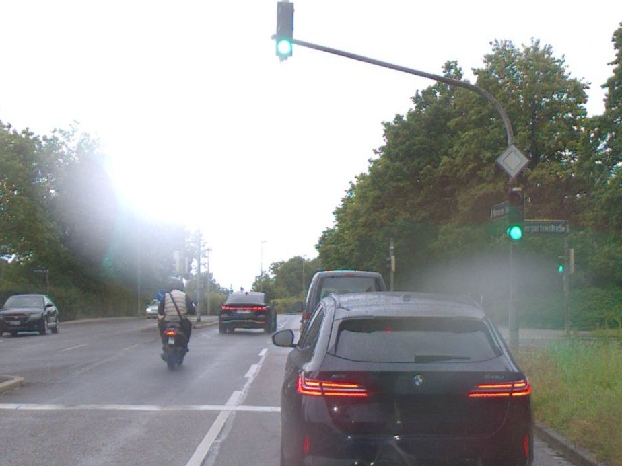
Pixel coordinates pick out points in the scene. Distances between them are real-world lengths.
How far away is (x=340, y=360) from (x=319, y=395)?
258 millimetres

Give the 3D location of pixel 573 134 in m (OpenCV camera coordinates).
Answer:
(14.32, -5.11, 58.94)

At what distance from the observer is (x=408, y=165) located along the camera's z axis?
213 feet

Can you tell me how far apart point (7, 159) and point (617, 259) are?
131ft

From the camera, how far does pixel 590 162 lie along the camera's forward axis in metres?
50.7

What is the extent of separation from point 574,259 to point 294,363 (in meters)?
34.0

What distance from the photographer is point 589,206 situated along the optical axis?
54.9 metres

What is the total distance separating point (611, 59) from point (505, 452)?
47718 millimetres

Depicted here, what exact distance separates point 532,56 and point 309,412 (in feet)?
176

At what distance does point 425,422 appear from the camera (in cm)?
713

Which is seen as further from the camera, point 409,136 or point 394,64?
point 409,136

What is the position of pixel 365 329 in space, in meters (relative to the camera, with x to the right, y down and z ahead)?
(0.36, 0.62, 7.23)

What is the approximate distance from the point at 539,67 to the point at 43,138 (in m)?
37.4

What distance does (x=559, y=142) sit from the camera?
56.8 metres

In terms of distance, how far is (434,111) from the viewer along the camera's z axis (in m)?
63.9

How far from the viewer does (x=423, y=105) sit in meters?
67.3

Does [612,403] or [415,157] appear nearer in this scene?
[612,403]

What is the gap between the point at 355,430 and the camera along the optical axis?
7.13 meters

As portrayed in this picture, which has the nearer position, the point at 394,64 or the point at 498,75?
the point at 394,64

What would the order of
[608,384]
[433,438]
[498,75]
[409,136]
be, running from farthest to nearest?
1. [409,136]
2. [498,75]
3. [608,384]
4. [433,438]

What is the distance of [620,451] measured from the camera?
9.14 metres

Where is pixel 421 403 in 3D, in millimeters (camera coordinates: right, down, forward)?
(732, 1074, 7129)

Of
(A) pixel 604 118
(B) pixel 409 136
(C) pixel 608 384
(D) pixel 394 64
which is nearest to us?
(C) pixel 608 384
